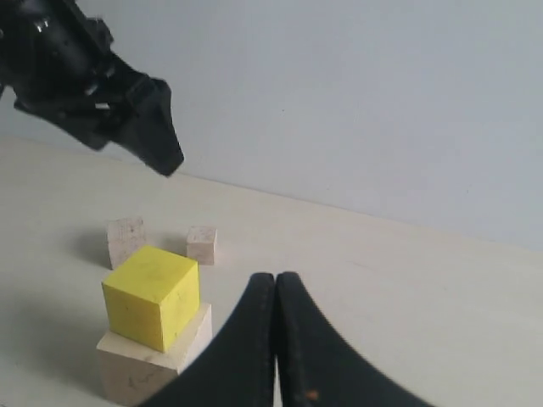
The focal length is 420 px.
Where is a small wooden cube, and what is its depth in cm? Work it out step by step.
Pixel: (202, 236)
Edge pixels: (199, 262), (203, 226)
Span in the image = sqrt((203 - 199)^2 + (262 - 226)^2) = 36 px
True span: about 5.2 cm
Distance from the camera = focal length * true span / span in the image = 420 * 5.2 / 36 = 60.7 cm
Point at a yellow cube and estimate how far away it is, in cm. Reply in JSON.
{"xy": [151, 294], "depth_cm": 35.6}
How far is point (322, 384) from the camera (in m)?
0.066
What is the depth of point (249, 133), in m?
0.742
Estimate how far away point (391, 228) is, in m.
0.702
